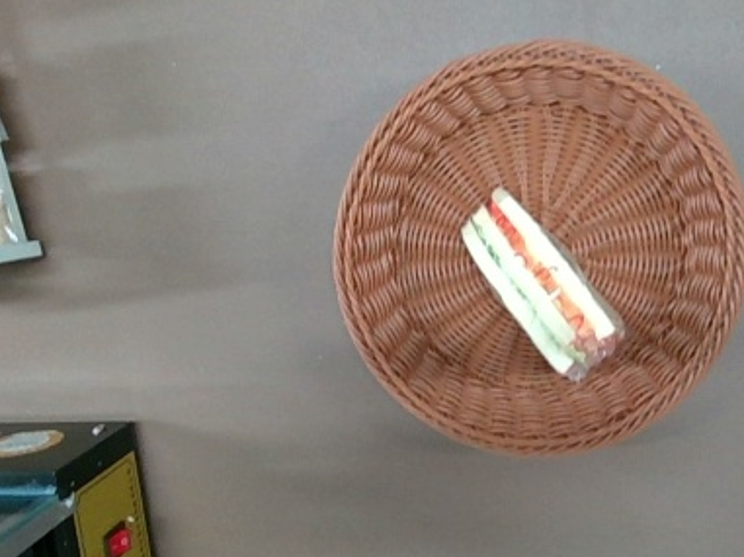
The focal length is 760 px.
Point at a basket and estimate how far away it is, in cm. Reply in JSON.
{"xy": [411, 294], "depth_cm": 59.4}
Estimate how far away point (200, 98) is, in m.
0.586
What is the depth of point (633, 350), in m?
0.582
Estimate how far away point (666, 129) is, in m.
0.520
